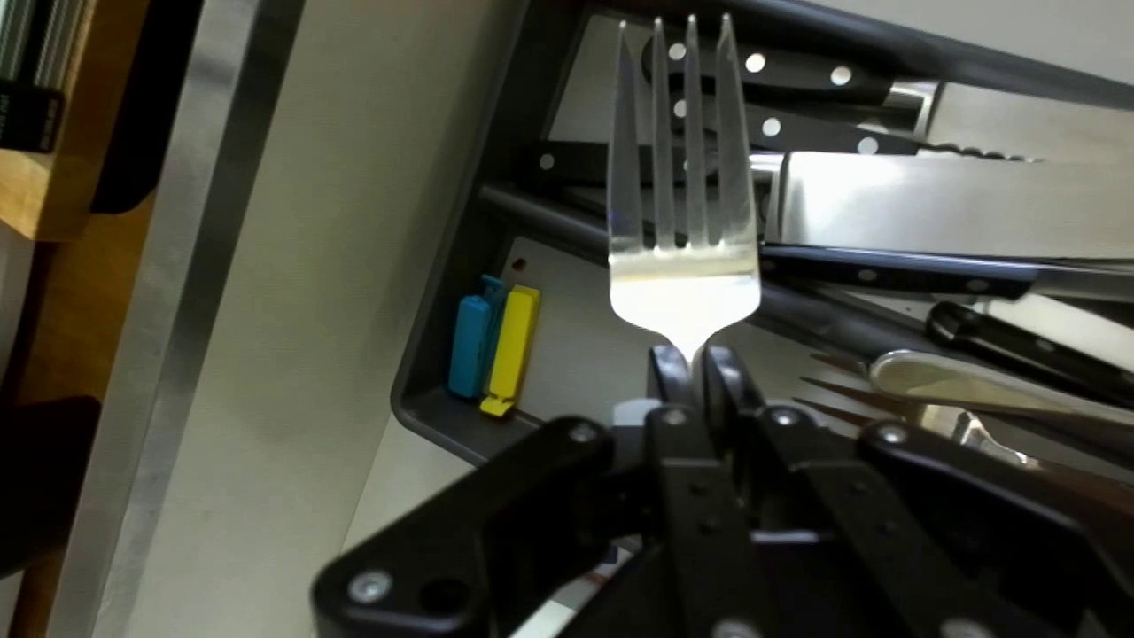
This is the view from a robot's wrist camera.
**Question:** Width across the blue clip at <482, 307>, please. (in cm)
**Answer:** 2.1 cm

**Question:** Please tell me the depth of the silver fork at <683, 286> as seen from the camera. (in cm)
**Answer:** 16.6 cm

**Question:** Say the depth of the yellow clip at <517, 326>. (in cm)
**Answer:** 31.4 cm

